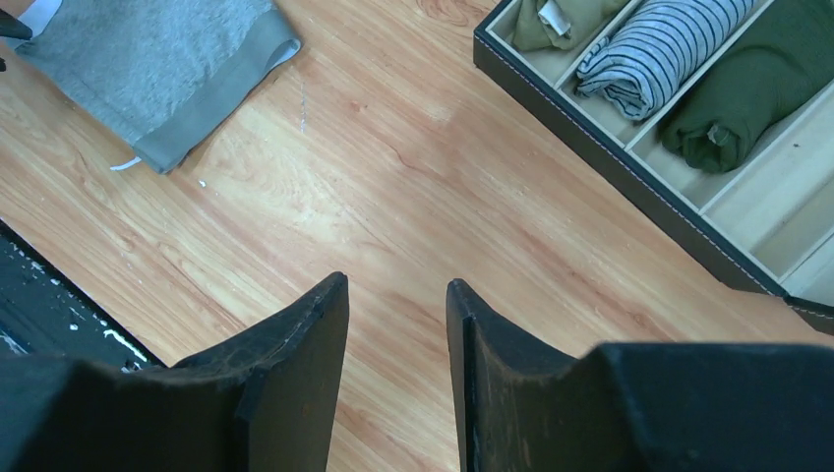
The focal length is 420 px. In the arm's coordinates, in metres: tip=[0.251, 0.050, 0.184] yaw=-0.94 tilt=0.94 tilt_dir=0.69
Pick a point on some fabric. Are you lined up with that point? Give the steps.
Fabric: pixel (771, 73)
Where the gripper would land, going straight down: (426, 271)
Offset right in the picture ≈ 0.209 m
Offset up in the picture ≈ 0.118 m
Picture right, in the arm's axes = (cos(yaw), sin(yaw)) = (cos(-0.94), sin(-0.94)) = (0.590, -0.808)
Picture up, in the arm's axes = (-sin(yaw), cos(yaw)) = (0.808, 0.590)
Move = offset right * picture right + offset up * picture up = 0.209 * (0.590, -0.808) + 0.118 * (0.808, 0.590) = (0.219, -0.099) m
New position = tip + move = (0.251, 0.050) + (0.219, -0.099) = (0.470, -0.049) m
Length of the move = sqrt(0.219^2 + (-0.099)^2) = 0.240 m
Lined up (within 0.02 m)? 0.240 >= 0.02, so no
